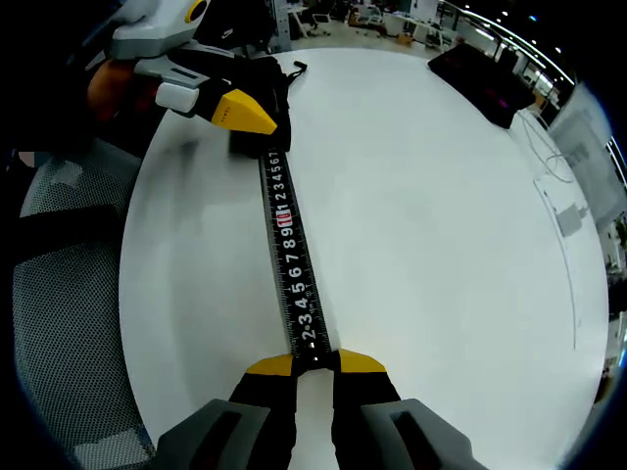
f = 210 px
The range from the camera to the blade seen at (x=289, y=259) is 12.7 cm.
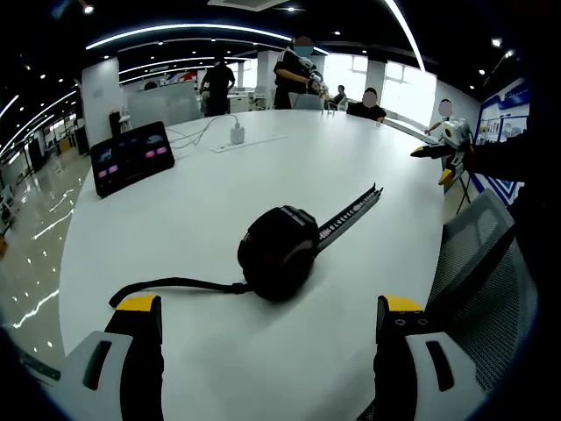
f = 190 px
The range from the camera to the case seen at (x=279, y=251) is 15.3 cm.
